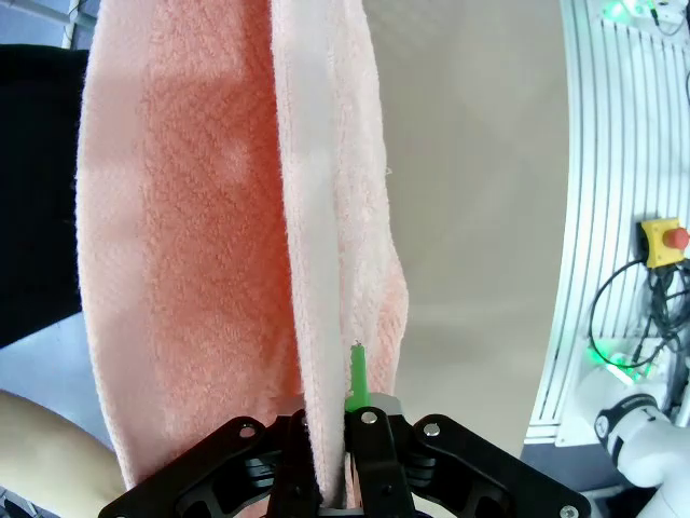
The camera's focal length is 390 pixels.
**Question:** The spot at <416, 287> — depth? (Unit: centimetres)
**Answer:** 50.2cm.

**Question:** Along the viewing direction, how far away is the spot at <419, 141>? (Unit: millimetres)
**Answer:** 464mm.

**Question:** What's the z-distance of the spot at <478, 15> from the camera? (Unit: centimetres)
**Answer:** 41.7cm.

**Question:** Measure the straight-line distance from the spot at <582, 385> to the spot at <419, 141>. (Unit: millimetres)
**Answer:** 548mm.

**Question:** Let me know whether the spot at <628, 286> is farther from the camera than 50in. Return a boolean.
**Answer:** False

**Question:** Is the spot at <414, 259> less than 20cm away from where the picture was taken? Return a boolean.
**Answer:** False

